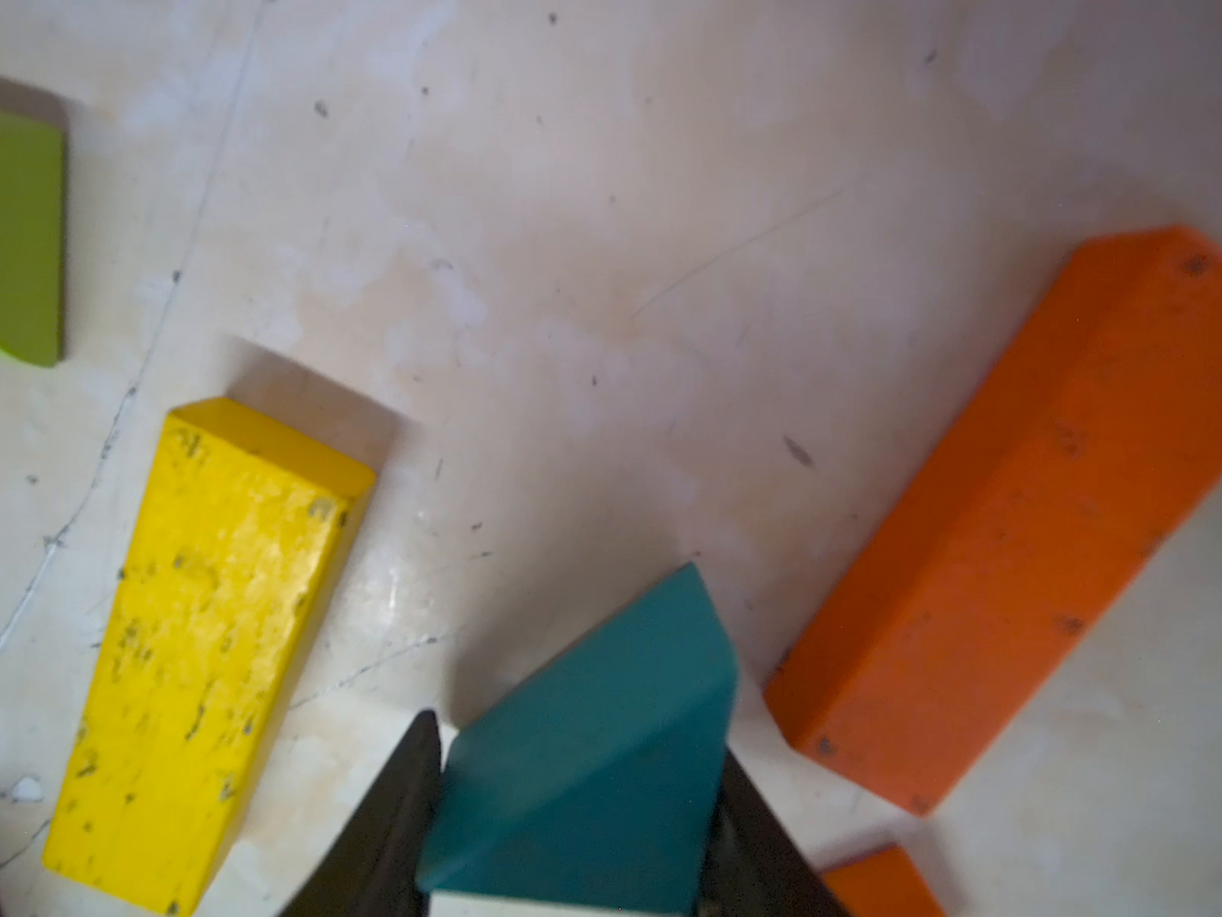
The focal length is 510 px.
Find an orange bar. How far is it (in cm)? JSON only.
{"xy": [1026, 516], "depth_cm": 8.0}
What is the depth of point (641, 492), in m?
0.09
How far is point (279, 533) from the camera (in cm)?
8.0
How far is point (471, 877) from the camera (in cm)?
7.6
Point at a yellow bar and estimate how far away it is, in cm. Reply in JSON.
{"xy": [208, 643], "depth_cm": 8.4}
